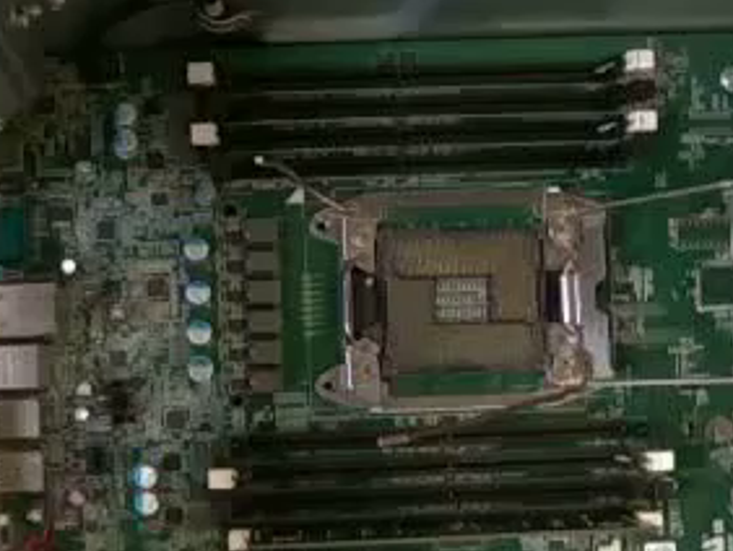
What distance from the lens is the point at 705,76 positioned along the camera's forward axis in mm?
383

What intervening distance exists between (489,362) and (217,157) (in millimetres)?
117

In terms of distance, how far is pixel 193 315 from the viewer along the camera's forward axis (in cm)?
34.9

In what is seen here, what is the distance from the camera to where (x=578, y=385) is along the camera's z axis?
363 millimetres

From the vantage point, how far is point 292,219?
1.175 ft

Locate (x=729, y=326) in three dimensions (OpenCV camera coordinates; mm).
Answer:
(124, 19, 377)

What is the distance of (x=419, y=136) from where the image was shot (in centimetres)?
36.5

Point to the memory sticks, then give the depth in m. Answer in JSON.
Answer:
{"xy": [419, 105], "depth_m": 0.366}

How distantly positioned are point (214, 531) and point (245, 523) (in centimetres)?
1.5

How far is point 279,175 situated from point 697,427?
0.558ft

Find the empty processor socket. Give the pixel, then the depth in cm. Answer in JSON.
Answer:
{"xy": [471, 300], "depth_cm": 36.3}

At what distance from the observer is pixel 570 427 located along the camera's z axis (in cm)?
36.2

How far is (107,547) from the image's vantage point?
1.115ft

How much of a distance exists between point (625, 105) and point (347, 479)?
0.516 ft

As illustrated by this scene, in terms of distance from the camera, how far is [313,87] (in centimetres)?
35.9

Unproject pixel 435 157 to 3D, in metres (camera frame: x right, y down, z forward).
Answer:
(0.023, -0.040, 0.366)

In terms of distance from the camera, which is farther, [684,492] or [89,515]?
[684,492]

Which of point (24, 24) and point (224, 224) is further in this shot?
point (224, 224)

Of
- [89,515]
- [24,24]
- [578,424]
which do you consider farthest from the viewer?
[578,424]
